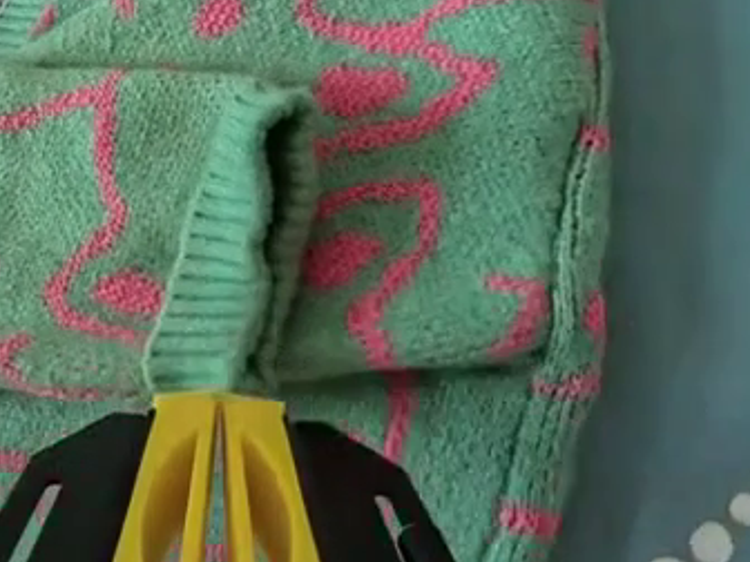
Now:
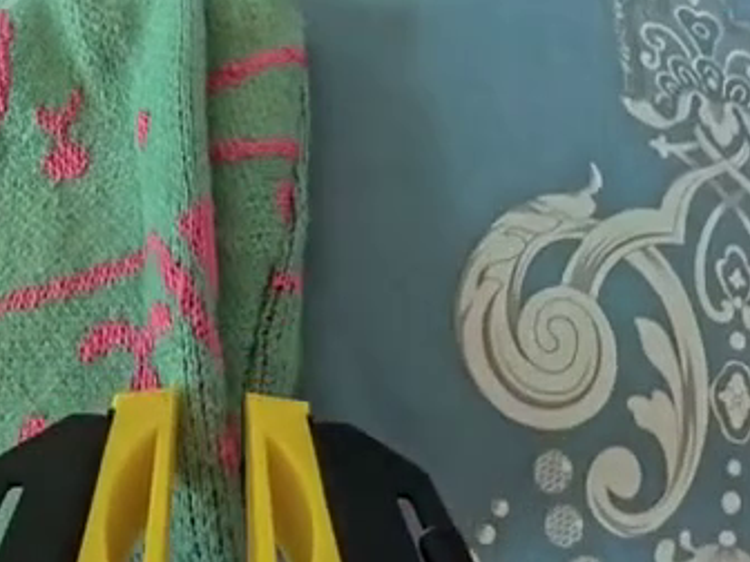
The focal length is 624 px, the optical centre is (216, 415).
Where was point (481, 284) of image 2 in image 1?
out of view
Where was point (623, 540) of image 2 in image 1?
out of view
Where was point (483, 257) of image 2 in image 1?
out of view
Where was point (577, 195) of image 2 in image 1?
out of view
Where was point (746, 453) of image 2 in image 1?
out of view
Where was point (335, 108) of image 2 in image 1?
out of view
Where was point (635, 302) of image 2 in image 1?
out of view
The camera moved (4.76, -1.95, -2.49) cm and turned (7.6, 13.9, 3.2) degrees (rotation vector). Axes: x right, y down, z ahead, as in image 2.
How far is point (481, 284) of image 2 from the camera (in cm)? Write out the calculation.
Same point in image 1: out of view, so can't triangulate
Estimated depth ≈ 22.1 cm
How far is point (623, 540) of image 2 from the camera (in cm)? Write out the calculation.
Same point in image 1: out of view, so can't triangulate
Estimated depth ≈ 19.2 cm
